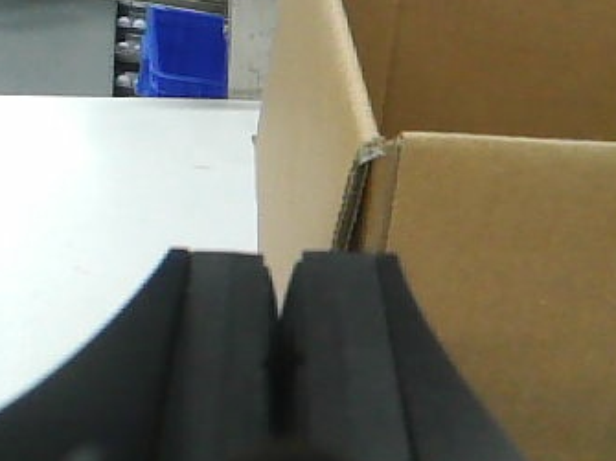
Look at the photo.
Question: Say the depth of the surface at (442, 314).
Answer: 9.0 in.

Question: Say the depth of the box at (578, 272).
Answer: 8.9 in.

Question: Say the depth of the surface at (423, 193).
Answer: 8.4 in.

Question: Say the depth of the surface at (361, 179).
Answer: 8.4 in.

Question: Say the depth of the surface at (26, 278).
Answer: 22.7 in.

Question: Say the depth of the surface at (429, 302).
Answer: 8.9 in.

